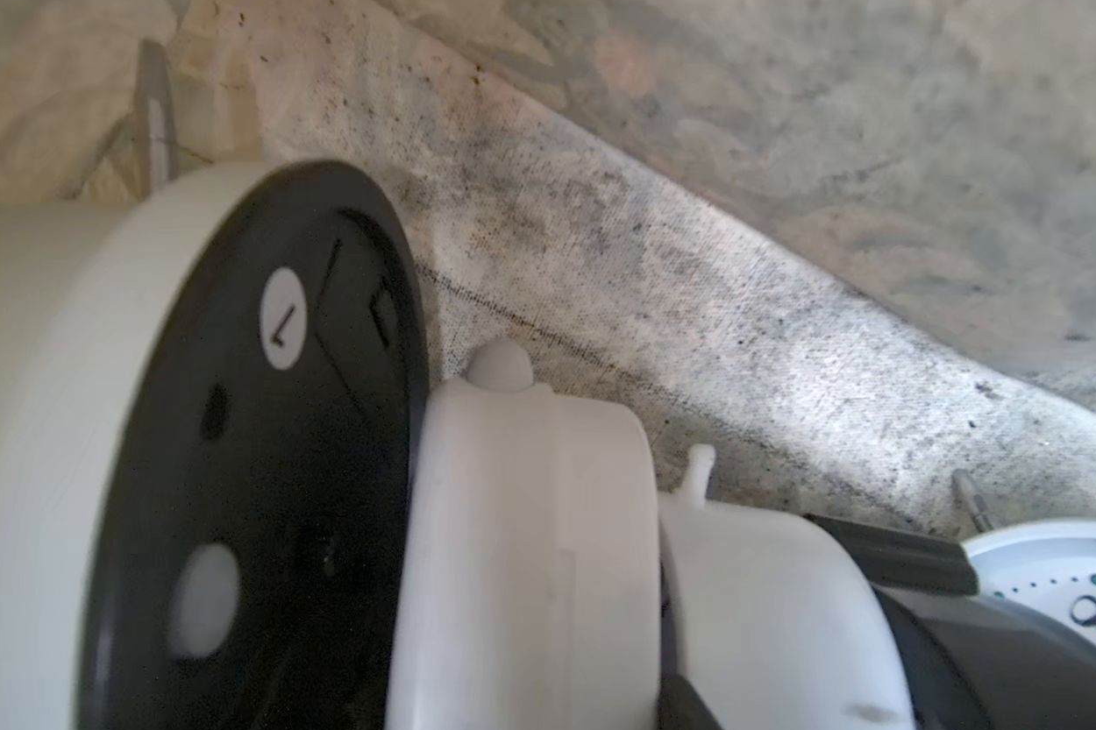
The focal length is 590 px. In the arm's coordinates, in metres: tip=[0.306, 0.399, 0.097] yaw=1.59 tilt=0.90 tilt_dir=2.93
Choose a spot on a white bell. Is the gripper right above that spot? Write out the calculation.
White bell: at (778, 656)
Spot straight below the gripper: (524, 699)
Offset right in the image ≈ 0.033 m
Offset up in the image ≈ 0.006 m
Image right, in the arm's axes = (cos(yaw), sin(yaw)) = (cos(1.59), sin(1.59)) = (-0.019, 1.000)
Image up, in the arm's axes = (-sin(yaw), cos(yaw)) = (-1.000, -0.019)
Move = offset right × image right + offset up × image up = 0.033 × (-0.019, 1.000) + 0.006 × (-1.000, -0.019) = (-0.007, 0.033) m
Target = tip + move = (0.306, 0.399) + (-0.007, 0.033) = (0.299, 0.432) m
Distance to move = √((-0.007)² + 0.033²) = 0.034 m
Lined up (within 0.02 m)? 0.034 ≥ 0.02, so no
